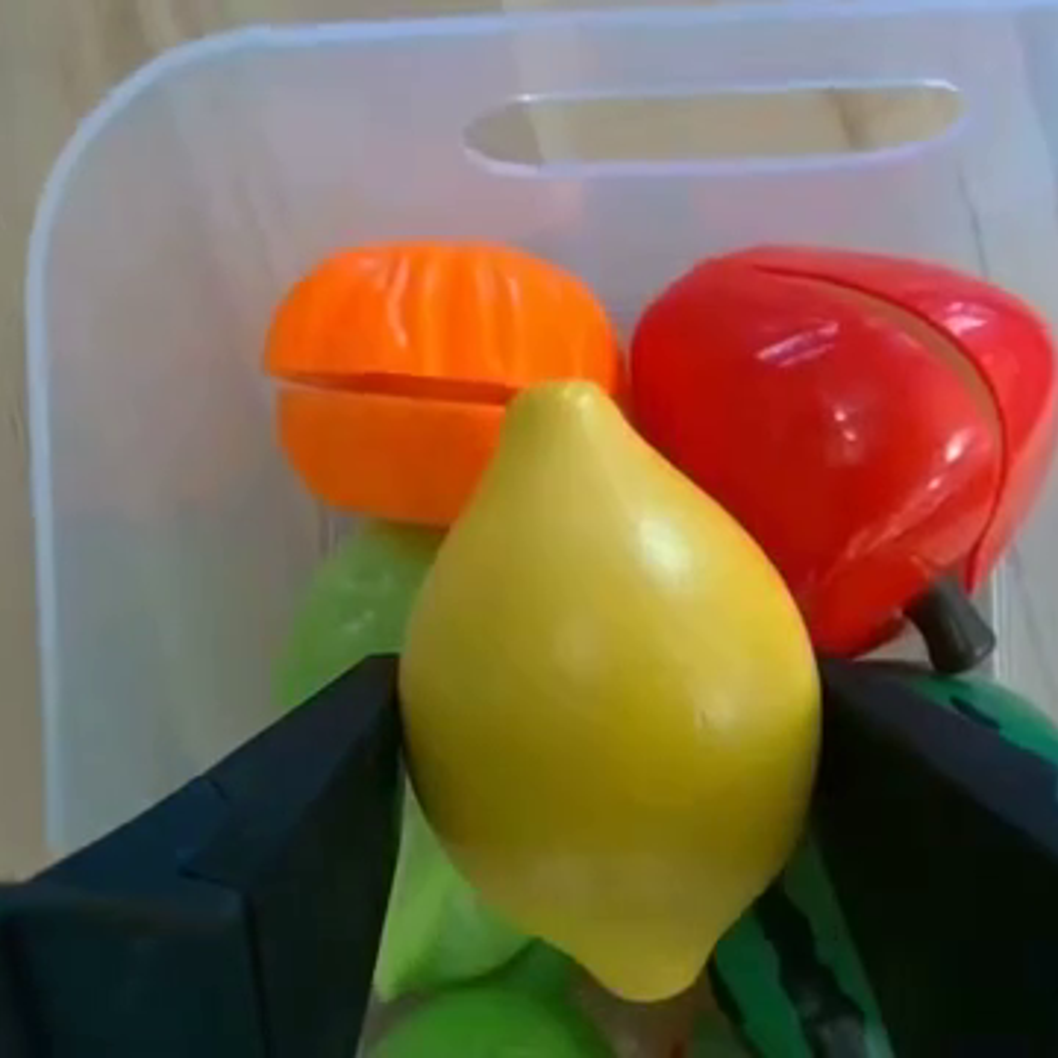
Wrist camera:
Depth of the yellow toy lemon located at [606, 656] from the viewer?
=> 83 millimetres
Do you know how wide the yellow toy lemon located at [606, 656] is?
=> 42 millimetres
